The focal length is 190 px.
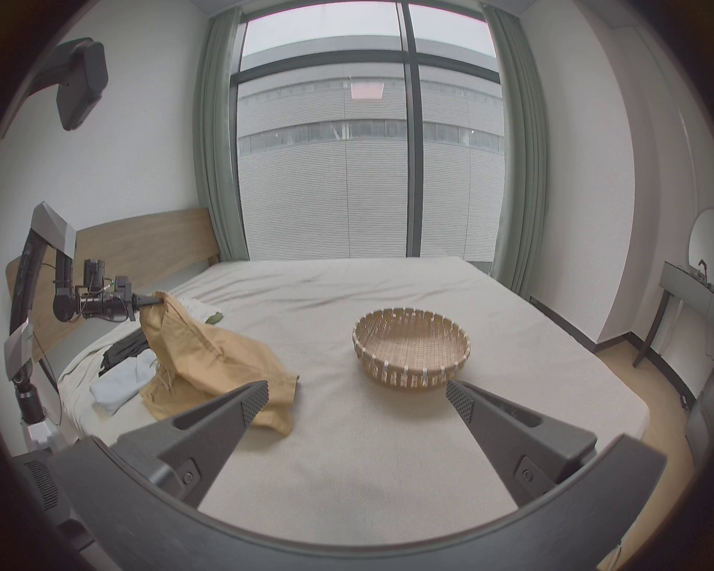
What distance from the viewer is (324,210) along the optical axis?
4.596ft

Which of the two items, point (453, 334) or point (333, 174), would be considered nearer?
point (453, 334)

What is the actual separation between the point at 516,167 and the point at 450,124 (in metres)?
0.57

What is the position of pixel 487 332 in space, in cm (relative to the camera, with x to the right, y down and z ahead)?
(40.8, 14.3, 52.5)

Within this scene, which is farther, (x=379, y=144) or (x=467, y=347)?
(x=379, y=144)

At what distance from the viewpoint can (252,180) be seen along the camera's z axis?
1.31 meters

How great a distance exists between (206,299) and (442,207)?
1570 mm

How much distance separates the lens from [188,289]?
0.90 m

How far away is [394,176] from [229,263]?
1.45 meters

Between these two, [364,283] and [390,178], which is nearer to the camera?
[364,283]

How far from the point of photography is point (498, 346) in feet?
1.50

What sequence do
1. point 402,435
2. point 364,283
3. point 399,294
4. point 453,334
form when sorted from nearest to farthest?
point 402,435
point 453,334
point 399,294
point 364,283

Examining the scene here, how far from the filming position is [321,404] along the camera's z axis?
346 mm

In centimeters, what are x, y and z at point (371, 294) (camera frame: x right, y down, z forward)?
(6.1, 3.3, 81.4)

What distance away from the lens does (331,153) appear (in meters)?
1.25

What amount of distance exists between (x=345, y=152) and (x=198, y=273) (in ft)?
4.77

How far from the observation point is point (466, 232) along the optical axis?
1.32m

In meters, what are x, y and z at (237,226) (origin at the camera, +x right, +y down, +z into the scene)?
(-0.941, -0.466, 1.330)

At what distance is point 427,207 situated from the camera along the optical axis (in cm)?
128.0

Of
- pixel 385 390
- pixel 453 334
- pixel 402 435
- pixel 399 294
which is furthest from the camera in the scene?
pixel 399 294

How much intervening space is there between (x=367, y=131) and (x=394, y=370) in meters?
1.55

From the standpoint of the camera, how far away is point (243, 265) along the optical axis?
1.31 m

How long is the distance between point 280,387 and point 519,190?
5.766 ft
